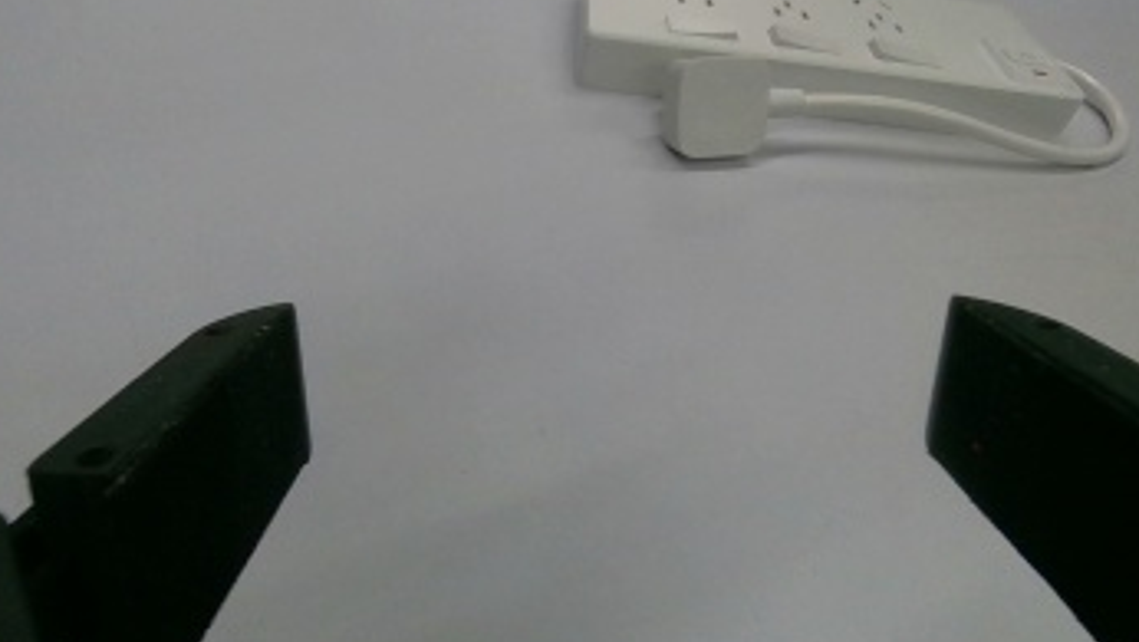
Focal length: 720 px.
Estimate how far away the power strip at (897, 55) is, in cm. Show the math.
Physical size ~ 21.2 cm
Endpoints: (585, 17), (1075, 78)
Size in pixels = sqrt((1075 - 585)**2 + (78 - 17)**2) = 494 px
Distance from the camera = focal length * physical size / size in pixels = 720 * 21.2 / 494 = 30.9 cm
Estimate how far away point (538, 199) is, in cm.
24.3
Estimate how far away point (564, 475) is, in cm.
17.1
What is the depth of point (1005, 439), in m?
0.084
